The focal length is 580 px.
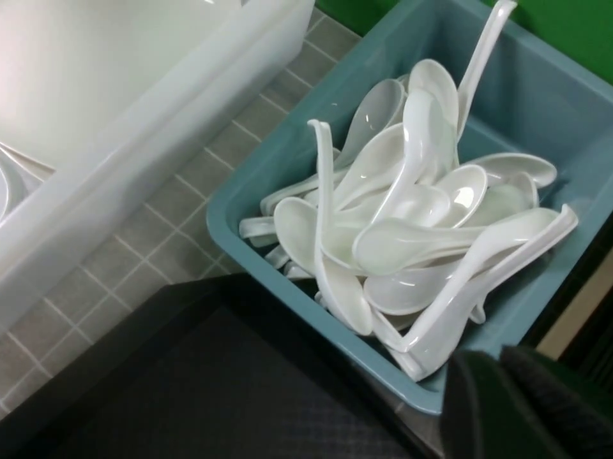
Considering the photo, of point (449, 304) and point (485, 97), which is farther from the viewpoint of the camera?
point (485, 97)

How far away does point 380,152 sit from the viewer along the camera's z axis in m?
0.457

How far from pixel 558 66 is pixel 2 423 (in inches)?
19.57

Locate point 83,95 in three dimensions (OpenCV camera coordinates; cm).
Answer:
(-20.2, -12.1, 52.1)

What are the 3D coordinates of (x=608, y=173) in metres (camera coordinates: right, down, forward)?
(0.233, -0.043, 0.460)

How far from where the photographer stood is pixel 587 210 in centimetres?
44.5

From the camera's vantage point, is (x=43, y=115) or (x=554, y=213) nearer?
(x=554, y=213)

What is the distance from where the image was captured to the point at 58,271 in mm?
455

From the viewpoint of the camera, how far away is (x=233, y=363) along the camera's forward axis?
1.505 feet

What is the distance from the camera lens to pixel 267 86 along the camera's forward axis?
556 millimetres

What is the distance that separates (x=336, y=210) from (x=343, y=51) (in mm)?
207

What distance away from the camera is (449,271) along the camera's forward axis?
433mm

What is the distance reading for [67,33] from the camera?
1.788 ft

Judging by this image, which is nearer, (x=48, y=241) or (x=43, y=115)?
(x=48, y=241)

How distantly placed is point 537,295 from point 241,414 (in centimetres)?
23.6

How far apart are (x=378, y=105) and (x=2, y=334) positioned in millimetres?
363

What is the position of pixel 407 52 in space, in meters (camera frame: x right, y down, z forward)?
(0.087, -0.153, 0.509)

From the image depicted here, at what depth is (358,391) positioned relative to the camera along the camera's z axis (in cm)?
45.7

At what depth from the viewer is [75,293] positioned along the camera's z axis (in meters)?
0.474

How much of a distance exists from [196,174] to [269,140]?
103mm

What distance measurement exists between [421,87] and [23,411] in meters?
0.404
